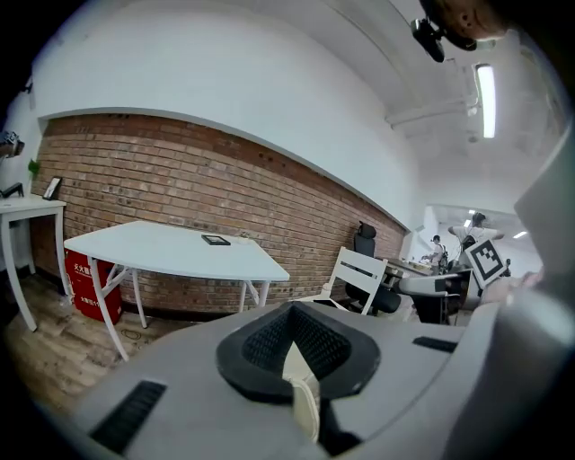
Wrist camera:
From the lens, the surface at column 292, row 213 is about 1093 millimeters away.
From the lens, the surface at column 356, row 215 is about 1467 millimeters away.
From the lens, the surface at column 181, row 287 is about 778 millimeters away.
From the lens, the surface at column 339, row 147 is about 1038 millimeters away.
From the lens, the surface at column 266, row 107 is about 713 millimeters away.
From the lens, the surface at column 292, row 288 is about 1224 millimeters away.
